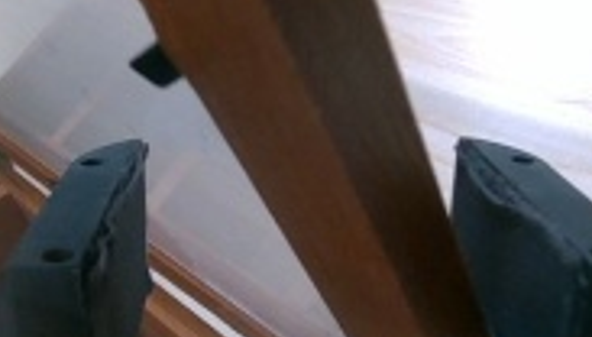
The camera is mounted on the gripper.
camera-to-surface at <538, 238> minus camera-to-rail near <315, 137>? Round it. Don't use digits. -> two centimetres
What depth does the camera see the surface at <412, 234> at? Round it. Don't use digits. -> seven centimetres
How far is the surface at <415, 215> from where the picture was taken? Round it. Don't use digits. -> seven centimetres
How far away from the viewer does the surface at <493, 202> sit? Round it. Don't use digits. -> nine centimetres
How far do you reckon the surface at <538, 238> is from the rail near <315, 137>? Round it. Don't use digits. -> three centimetres
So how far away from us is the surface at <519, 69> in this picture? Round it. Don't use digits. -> thirty centimetres
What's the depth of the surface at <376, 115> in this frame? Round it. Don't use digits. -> six centimetres
